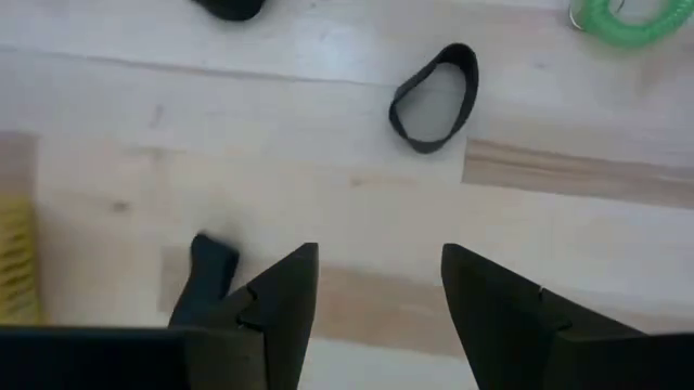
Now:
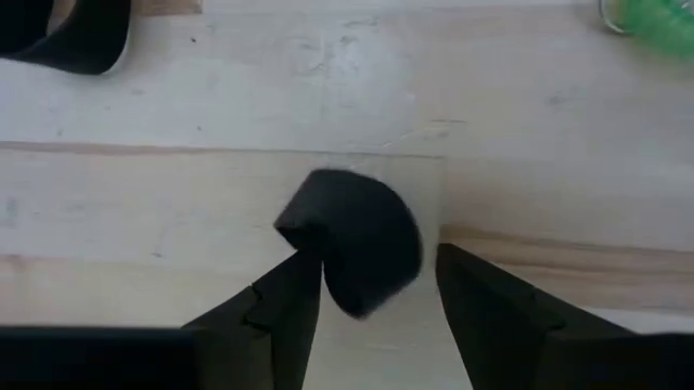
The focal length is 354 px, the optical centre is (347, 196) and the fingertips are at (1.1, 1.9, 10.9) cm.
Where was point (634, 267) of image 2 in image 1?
[585, 169]
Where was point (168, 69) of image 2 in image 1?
[294, 22]
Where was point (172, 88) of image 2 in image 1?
[296, 35]
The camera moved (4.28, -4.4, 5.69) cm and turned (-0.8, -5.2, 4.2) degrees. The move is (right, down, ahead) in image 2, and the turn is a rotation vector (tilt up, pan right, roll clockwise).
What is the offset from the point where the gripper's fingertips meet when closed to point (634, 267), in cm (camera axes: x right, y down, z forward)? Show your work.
Same point in image 1: (585, 169)
Lens distortion: small
With the camera's turn undone = (585, 169) rotated by (0.8, 5.2, -4.2) degrees = (632, 142)
Shift in y = 142 - 267 = -125 px
Pixels from centre = 142 - 196 = -54 px
Depth = (focal length * move down - pixels from centre * move ahead) / shift = (354 * (-4.4) - (-54) * 5.69) / (-125) = (-1557.6 - (-307.26)) / (-125) = -1250.34 / (-125) = 10.0 cm
Right of the camera = (x - centre x) * depth / focal length = (634 - 347) * 10.0 / 354 = 8.1 cm
Down from the camera = (y - centre y) * depth / focal length = (267 - 196) * 10.0 / 354 = 2.0 cm
Offset = (right, down, depth) - fingertips = (8.1, 2.0, 10.0) - (1.1, 1.9, 10.9) = (7.0, 0.1, -0.9) cm
Would closing now pinch that exact spot? no
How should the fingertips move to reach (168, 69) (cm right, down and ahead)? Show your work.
Same point in image 1: (294, 22)
Lens distortion: small
With the camera's turn undone = (294, 22) rotated by (0.8, 5.2, -4.2) degrees = (314, 21)
Shift in x = 314 - 168 = 146 px
Pixels from centre = 314 - 347 = -33 px
Depth = (focal length * move right - pixels from centre * move ahead) / shift = (354 * 4.28 - (-33) * 5.69) / 146 = (1515.12 - (-187.77)) / 146 = 1702.89 / 146 = 11.7 cm
Right of the camera = (x - centre x) * depth / focal length = (168 - 347) * 11.7 / 354 = -5.9 cm
Down from the camera = (y - centre y) * depth / focal length = (69 - 196) * 11.7 / 354 = -4.2 cm
Offset = (right, down, depth) - fingertips = (-5.9, -4.2, 11.7) - (1.1, 1.9, 10.9) = (-7.0, -6.1, 0.8) cm
Would closing now pinch that exact spot? no
